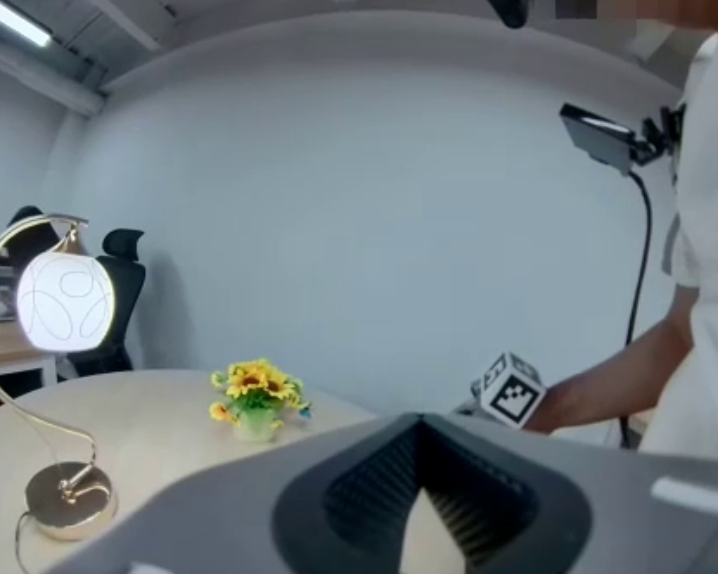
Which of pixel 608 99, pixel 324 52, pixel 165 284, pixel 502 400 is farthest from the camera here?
pixel 165 284

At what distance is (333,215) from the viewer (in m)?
1.13

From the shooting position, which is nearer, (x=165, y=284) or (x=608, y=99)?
(x=608, y=99)

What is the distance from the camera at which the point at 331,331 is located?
1134 millimetres

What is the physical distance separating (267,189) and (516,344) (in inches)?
52.56

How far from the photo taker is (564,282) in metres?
0.88

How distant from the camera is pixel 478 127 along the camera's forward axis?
95.9cm

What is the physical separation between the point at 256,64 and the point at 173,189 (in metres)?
0.89

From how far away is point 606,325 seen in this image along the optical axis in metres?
0.82

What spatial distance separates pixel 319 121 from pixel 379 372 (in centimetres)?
120.4

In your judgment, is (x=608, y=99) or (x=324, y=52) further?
(x=324, y=52)

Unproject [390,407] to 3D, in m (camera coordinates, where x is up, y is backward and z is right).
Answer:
(-0.527, -1.073, 0.126)

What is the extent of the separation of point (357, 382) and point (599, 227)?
50.04 inches

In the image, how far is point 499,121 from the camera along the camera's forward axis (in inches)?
36.72

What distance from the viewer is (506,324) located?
0.95 m

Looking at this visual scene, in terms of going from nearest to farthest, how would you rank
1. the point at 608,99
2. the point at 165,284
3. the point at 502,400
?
1. the point at 502,400
2. the point at 608,99
3. the point at 165,284

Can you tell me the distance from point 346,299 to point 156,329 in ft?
4.08

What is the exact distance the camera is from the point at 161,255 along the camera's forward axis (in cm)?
140.4

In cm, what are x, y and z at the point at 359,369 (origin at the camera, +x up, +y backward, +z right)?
(-35.6, -110.5, -0.5)

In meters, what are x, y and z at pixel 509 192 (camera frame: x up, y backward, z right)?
(0.397, -0.935, 0.615)

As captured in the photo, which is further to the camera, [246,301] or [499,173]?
[246,301]

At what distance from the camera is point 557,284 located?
0.89 meters

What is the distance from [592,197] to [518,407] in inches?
44.08
